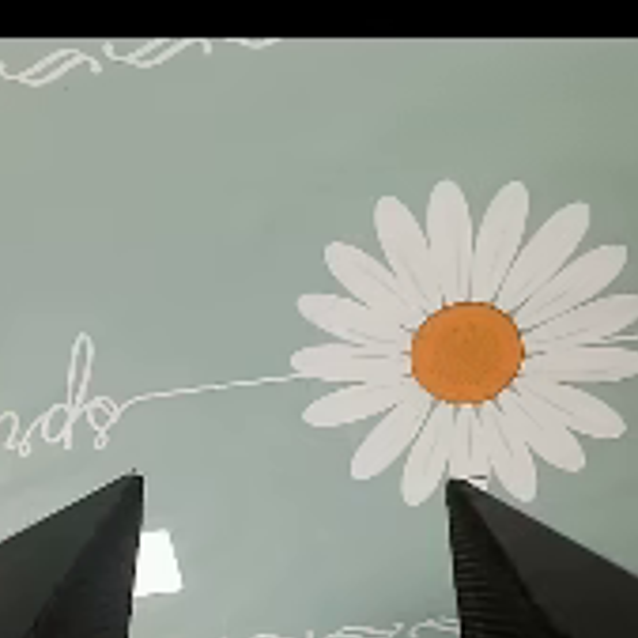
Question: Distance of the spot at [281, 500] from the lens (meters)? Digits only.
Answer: 0.338

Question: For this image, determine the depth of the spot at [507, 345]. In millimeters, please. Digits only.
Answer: 315

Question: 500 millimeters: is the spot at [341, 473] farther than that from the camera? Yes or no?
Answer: no

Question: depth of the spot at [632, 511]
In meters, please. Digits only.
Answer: 0.334

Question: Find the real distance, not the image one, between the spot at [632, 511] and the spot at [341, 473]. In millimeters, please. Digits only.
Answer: 109

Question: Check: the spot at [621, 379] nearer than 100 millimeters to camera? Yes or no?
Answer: no

